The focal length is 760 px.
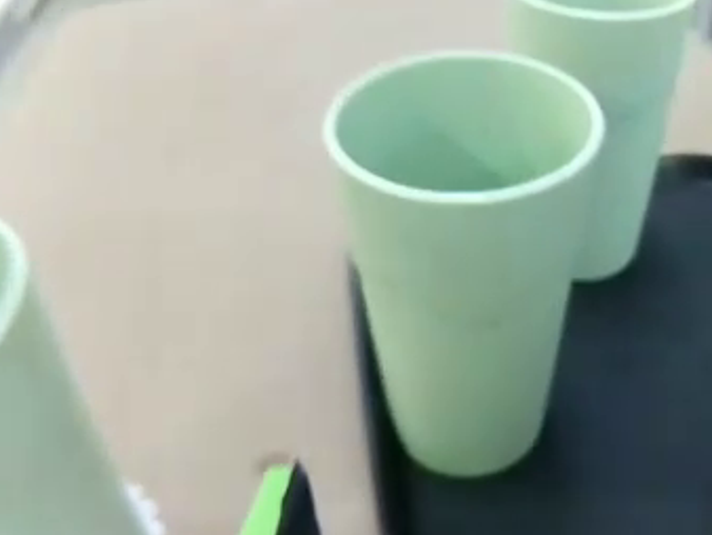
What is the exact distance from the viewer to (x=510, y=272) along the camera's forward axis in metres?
0.221

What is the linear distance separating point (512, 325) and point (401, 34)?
0.440 m

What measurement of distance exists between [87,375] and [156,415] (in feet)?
0.172

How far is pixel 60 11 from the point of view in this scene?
3034mm

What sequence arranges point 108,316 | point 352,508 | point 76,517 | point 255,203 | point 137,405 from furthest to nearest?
point 255,203, point 108,316, point 137,405, point 352,508, point 76,517

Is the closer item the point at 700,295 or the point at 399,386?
the point at 399,386

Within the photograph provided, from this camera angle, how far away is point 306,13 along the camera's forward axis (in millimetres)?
674

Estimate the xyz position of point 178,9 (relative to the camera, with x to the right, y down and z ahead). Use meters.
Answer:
(-0.182, -0.252, 0.721)

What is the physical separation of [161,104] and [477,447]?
40.1 centimetres

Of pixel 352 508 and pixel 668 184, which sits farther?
pixel 668 184

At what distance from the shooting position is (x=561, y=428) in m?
0.329

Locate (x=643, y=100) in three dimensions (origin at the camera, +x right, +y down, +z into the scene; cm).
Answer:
(12.1, -7.1, 30.4)

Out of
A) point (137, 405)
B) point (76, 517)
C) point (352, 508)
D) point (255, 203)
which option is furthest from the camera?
point (255, 203)

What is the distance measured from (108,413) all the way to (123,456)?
28 mm

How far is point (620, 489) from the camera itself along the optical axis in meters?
0.302

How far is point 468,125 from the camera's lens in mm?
272

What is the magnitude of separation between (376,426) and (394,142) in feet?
0.417

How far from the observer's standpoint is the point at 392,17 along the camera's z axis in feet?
2.131

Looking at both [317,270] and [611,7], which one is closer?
[611,7]

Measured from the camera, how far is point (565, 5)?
1.119 feet

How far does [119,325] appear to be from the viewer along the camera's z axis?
1.350ft

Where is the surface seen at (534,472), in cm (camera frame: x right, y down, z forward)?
(7.4, 8.8, 31.4)

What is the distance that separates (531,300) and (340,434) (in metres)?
0.142
